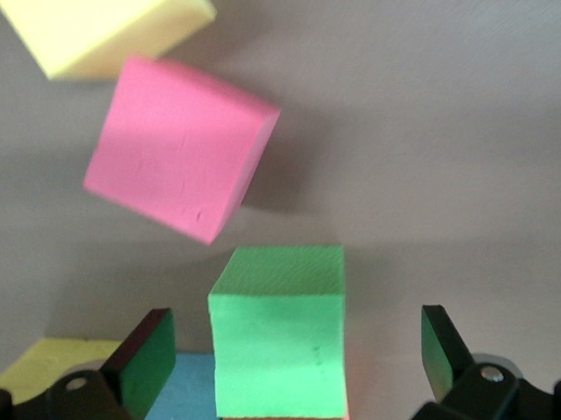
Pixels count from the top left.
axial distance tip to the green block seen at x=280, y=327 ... 14 mm
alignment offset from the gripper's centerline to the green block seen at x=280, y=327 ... 8 mm to the left / 13 mm down
